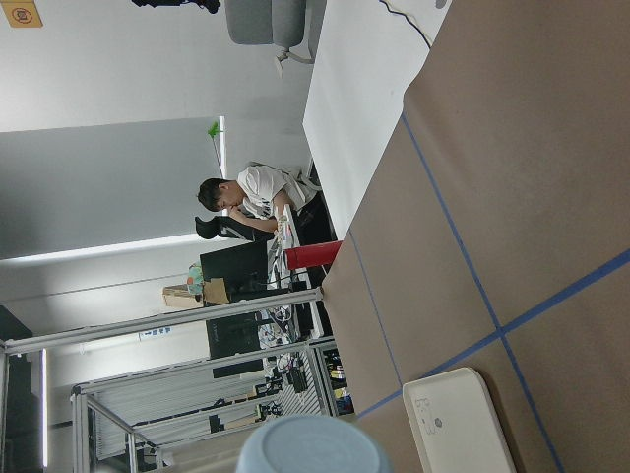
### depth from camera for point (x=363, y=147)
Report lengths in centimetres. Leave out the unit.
124.6

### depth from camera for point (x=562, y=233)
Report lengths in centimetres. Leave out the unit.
49.0

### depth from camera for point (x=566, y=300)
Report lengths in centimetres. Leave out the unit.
49.7

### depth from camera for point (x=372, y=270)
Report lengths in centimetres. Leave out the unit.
103.0

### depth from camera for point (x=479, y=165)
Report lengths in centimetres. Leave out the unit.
60.8

